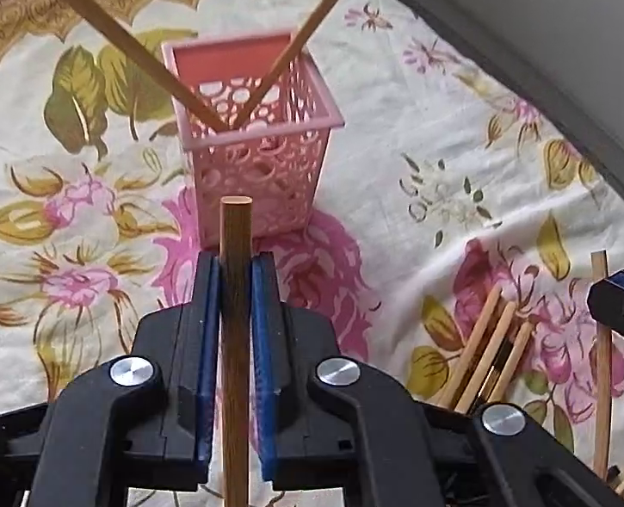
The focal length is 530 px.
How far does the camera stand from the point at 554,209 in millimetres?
357

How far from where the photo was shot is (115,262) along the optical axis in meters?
0.306

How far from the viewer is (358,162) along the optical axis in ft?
1.209

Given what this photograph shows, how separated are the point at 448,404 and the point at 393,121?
21.6 cm

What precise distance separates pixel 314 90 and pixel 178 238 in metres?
0.125

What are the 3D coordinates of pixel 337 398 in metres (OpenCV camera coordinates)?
(0.004, 0.022, 0.079)

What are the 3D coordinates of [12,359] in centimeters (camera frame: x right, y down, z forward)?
(-16.4, 6.8, 26.3)

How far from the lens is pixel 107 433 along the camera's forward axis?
6.5cm

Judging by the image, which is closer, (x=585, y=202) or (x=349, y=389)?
(x=349, y=389)

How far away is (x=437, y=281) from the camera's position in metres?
0.324

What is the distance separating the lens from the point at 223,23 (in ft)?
1.391

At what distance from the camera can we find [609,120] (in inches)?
29.25

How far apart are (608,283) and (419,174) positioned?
0.190 meters

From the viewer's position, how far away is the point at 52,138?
0.339 meters

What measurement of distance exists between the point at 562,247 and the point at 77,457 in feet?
1.176

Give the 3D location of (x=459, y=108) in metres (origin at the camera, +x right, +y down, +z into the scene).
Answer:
(0.121, -0.111, 0.406)

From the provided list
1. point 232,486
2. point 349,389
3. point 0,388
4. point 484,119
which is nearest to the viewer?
point 349,389

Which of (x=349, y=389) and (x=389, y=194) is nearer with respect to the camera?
(x=349, y=389)

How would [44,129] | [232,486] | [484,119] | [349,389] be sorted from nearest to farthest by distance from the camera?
[349,389]
[232,486]
[44,129]
[484,119]

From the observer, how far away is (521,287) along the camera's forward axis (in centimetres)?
33.1

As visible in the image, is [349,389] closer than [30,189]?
Yes

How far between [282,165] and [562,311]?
0.210 m

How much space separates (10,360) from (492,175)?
34.3 cm
